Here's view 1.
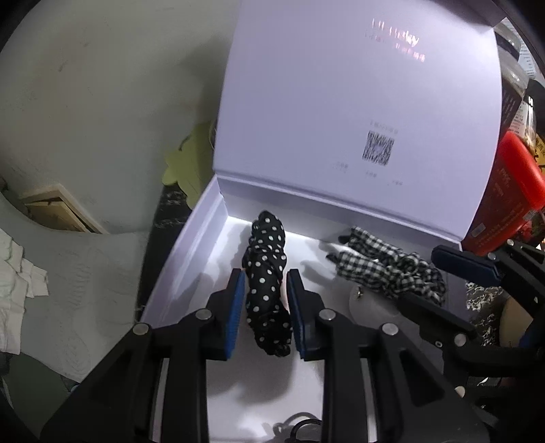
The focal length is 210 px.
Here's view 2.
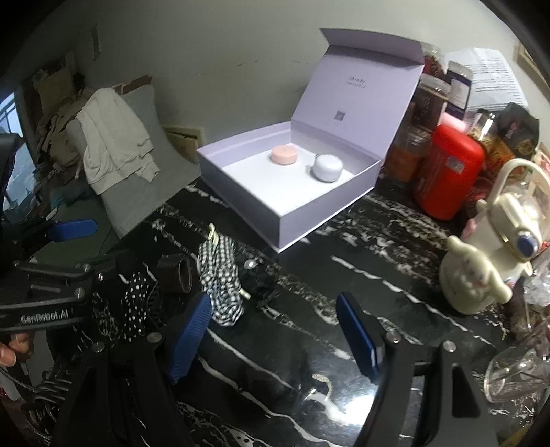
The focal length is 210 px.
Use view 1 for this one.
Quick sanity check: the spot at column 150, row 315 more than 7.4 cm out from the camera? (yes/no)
Yes

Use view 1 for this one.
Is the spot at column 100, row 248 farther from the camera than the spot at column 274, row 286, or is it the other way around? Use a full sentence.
Comparing how far the spot at column 100, row 248 and the spot at column 274, row 286 are from the camera, the farther is the spot at column 100, row 248.

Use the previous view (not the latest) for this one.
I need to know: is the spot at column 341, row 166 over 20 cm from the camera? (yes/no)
No

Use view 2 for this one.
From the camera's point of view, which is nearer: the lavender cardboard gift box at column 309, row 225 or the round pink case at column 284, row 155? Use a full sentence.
Between the round pink case at column 284, row 155 and the lavender cardboard gift box at column 309, row 225, the nearer to the camera turns out to be the lavender cardboard gift box.

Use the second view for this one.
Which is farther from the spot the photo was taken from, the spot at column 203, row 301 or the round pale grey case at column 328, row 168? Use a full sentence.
Comparing the round pale grey case at column 328, row 168 and the spot at column 203, row 301, the more distant object is the round pale grey case at column 328, row 168.

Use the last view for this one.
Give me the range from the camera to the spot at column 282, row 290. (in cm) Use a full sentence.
The estimated depth of the spot at column 282, row 290 from the camera is 22.4 cm.

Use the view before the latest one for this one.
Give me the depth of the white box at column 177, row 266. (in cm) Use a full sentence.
Judging by eye, the white box at column 177, row 266 is 12.8 cm from the camera.

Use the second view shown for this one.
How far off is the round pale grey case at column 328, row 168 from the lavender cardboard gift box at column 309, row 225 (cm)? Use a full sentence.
The lavender cardboard gift box at column 309, row 225 and the round pale grey case at column 328, row 168 are 12.3 cm apart.

